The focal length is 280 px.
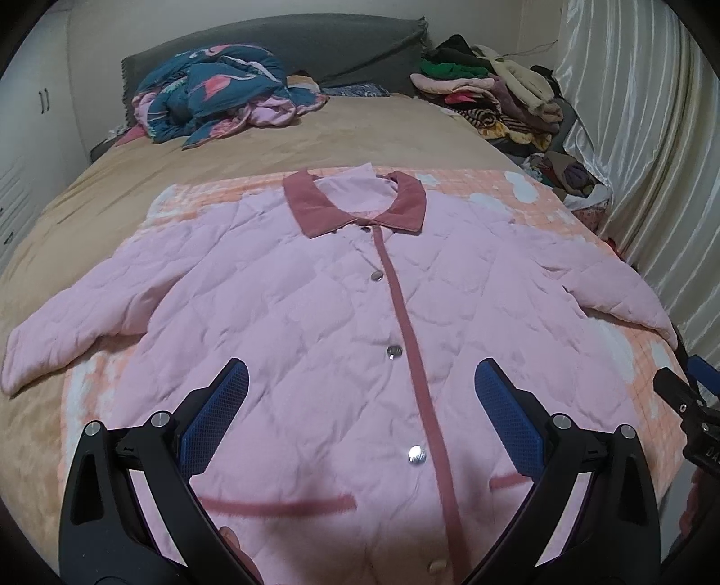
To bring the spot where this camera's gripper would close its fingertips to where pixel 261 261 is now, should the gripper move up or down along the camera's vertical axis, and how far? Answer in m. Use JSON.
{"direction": "up", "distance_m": 0.066}

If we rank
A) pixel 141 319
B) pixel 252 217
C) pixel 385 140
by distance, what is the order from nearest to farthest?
1. pixel 141 319
2. pixel 252 217
3. pixel 385 140

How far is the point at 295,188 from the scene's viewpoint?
0.409 m

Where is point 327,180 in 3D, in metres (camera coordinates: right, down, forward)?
(-0.056, -0.183, 0.453)

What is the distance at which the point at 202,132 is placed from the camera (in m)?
0.772

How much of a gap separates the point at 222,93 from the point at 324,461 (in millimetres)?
1125

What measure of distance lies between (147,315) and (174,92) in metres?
1.224

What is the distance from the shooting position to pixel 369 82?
147.5 centimetres

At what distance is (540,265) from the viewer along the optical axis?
33.3cm

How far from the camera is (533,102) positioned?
107.2 centimetres

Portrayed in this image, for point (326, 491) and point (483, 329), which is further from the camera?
point (483, 329)

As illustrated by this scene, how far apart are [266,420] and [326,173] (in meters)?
0.502

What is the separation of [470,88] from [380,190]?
1.305 meters

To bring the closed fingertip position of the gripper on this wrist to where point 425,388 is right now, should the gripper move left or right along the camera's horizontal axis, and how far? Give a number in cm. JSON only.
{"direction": "right", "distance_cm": 5.6}

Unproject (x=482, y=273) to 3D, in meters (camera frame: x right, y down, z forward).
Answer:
(0.157, -0.016, 0.330)

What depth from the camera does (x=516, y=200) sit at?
21.68 inches

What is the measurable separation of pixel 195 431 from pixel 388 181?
47.8cm

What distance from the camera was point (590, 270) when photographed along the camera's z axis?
332 mm

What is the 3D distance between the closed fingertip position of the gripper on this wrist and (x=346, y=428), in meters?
0.101

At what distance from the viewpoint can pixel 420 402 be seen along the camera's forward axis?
8.31 inches

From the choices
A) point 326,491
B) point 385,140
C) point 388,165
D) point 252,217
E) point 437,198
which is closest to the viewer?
point 326,491

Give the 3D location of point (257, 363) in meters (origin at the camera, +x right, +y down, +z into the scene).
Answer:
(-0.091, 0.070, 0.230)

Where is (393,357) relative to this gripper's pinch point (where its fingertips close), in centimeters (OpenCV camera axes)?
(3.1, 3.0, 11.4)

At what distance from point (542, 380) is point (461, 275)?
162mm

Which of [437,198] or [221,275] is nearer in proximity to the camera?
[221,275]

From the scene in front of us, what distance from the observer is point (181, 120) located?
88.3 cm

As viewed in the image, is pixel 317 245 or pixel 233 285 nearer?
pixel 233 285
